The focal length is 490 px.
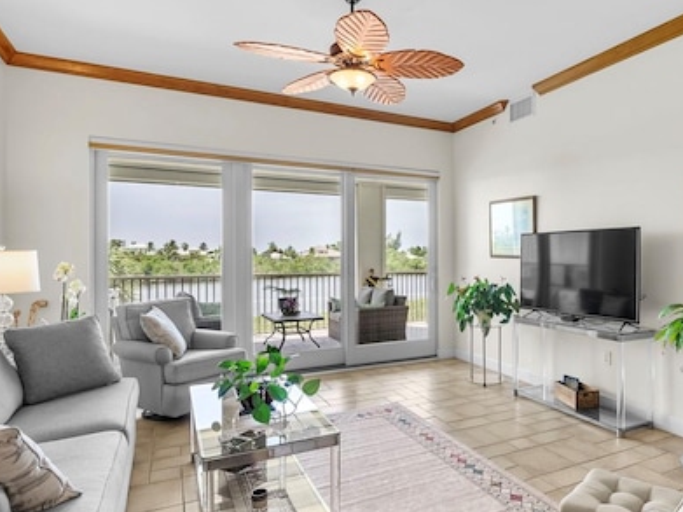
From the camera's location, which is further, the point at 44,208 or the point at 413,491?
the point at 44,208

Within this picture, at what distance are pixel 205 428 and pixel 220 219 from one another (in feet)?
9.48

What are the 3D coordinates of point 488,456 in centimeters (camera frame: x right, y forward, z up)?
(94, 301, -127)

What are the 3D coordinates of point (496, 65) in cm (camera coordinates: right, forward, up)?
(133, 396, 161)

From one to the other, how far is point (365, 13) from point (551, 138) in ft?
8.68

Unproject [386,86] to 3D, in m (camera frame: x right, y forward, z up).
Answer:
(0.32, 3.20, 1.12)

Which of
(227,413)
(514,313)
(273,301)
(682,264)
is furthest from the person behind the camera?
(273,301)

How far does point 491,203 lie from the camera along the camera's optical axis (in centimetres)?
510

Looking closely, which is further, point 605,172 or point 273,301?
point 273,301

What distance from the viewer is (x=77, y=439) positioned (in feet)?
7.95

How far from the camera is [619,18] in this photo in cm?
305

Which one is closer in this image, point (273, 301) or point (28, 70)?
point (28, 70)

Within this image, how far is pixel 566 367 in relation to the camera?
4.12 metres

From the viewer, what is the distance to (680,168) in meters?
3.06

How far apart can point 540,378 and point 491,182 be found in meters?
2.10

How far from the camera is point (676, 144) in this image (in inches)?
121

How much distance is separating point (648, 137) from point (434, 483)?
2.82 m

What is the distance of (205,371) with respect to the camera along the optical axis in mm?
4055

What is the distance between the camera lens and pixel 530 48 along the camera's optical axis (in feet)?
11.8

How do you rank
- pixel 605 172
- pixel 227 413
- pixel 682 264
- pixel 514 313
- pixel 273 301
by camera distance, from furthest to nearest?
pixel 273 301, pixel 514 313, pixel 605 172, pixel 682 264, pixel 227 413

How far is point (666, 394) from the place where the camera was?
3.23 m

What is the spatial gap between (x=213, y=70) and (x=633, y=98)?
3.50 metres

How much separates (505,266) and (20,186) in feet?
14.3
